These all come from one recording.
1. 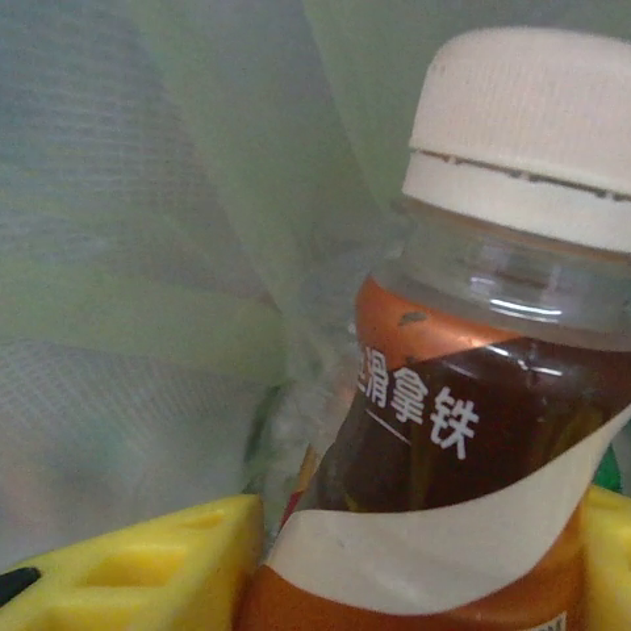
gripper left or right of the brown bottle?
Left
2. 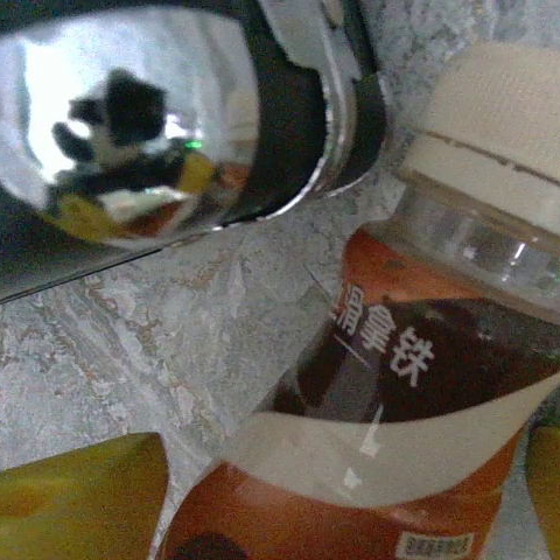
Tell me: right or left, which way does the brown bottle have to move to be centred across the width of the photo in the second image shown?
Left
